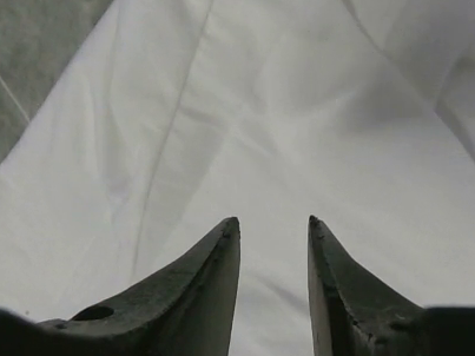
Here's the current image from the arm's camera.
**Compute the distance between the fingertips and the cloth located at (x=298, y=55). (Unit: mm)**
66 mm

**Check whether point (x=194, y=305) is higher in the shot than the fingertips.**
no

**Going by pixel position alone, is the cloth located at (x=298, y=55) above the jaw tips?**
yes

